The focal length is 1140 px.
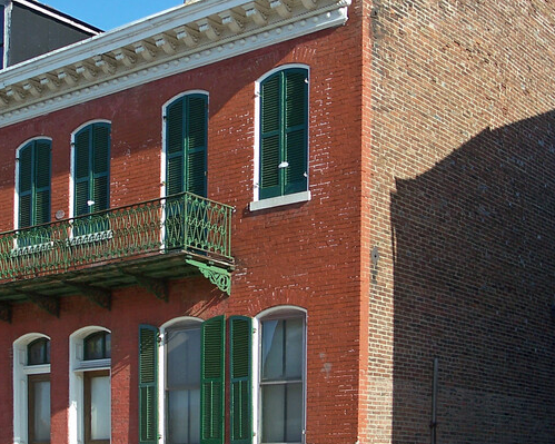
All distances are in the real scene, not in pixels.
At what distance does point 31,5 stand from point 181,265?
321 inches

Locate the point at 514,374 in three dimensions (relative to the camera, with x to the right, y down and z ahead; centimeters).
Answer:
(403, 259, 1939)

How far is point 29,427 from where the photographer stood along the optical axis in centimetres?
2118

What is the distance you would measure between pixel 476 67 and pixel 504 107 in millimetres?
1033

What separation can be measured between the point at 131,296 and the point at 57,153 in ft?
11.4

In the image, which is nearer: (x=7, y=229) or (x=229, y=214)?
(x=229, y=214)

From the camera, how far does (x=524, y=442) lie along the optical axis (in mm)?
19533

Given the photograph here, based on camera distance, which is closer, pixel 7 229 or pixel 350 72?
pixel 350 72

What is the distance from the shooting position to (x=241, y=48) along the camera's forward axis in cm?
1797

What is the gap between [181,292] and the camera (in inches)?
720

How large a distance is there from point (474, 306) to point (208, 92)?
18.2 feet

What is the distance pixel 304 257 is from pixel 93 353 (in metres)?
5.30

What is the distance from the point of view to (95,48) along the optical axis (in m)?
19.6

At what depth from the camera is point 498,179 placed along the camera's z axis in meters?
19.3

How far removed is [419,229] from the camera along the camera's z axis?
17.4m

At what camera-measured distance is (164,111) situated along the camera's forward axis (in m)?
19.1

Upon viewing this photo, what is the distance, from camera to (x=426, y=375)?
17284 millimetres

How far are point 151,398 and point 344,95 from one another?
592 centimetres

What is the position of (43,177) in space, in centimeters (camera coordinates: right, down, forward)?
(-435, -83, 2116)

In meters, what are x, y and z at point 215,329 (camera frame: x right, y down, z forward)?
(-0.97, 1.68, 17.72)

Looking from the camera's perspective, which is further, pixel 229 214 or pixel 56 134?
pixel 56 134
